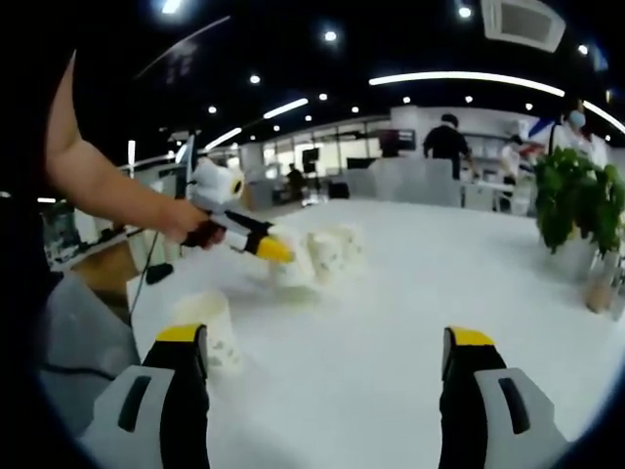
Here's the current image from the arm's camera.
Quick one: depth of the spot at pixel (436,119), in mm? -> I'd say 3729 mm.
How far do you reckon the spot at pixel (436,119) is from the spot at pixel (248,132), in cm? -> They're about 498.7 cm apart.
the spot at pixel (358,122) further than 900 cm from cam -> No.
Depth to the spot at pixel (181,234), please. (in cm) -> Roughly 28.0 cm.
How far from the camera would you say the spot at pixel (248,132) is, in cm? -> Estimated at 514.6 cm.
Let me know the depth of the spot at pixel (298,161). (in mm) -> 5502 mm, roughly.
